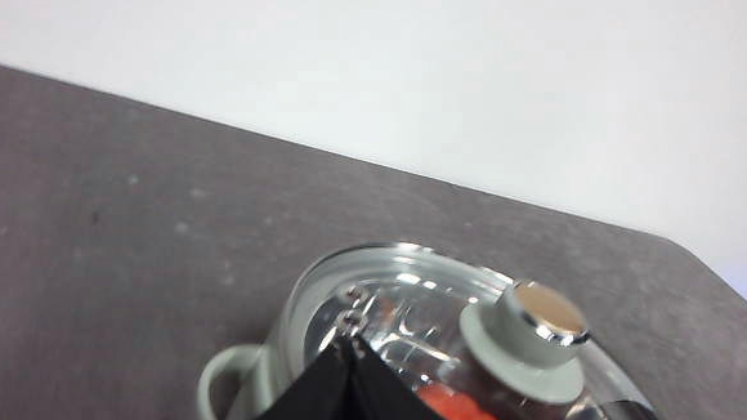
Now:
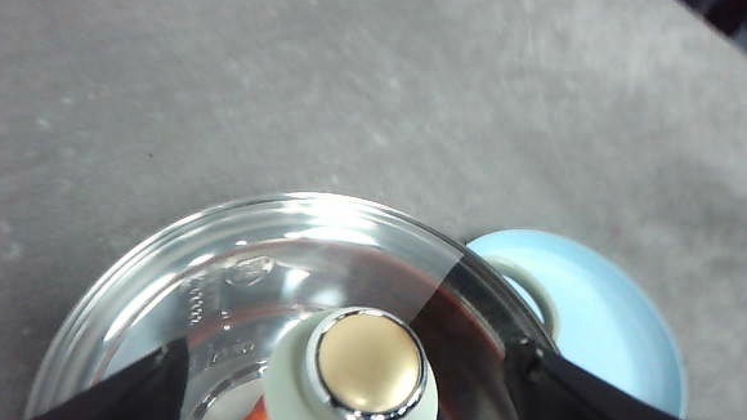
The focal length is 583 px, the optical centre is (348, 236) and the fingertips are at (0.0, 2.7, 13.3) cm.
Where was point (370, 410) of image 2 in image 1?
[559, 332]
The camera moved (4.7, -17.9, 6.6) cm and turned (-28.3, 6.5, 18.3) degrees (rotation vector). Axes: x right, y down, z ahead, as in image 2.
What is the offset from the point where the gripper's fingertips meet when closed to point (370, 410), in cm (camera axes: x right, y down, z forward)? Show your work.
In image 1: (559, 332)
Lens distortion: small
With the camera's turn undone = (559, 332) rotated by (28.3, -6.5, -18.3) degrees = (471, -23)
Parallax in y = -23 − 410 = -433 px
Pixels from centre = -23 − 236 = -259 px
Depth = (focal length × move down − pixels from centre × move ahead) ÷ parallax = (583 × (-17.9) − (-259) × 6.6) ÷ (-433) = (-10435.7 − (-1709.4)) ÷ (-433) = -8726.3 ÷ (-433) = 20.2 cm
Right of the camera = (x − centre x) × depth ÷ focal length = (370 − 348) × 20.2 ÷ 583 = 0.8 cm
Down from the camera = (y − centre y) × depth ÷ focal length = (410 − 236) × 20.2 ÷ 583 = 6.0 cm
From the fingertips = (right, down, depth) − fingertips = (0.8, 6.0, 20.2) − (0.0, 2.7, 13.3) = (0.8, 3.3, 6.9) cm
If I closed now, would that point be between the fingertips? no
